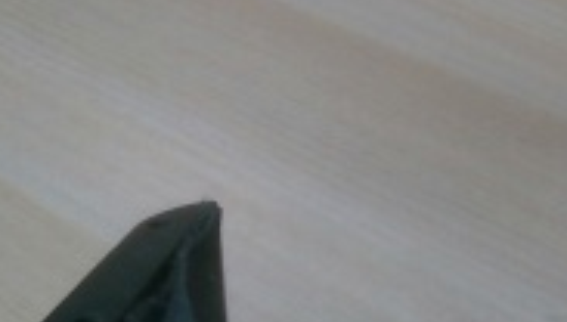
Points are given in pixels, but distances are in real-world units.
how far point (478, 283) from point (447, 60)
62 mm

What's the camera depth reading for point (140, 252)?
81 mm

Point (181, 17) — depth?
197 mm

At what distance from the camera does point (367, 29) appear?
182 mm

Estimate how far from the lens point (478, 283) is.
138 mm

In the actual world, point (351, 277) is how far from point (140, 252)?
72 mm

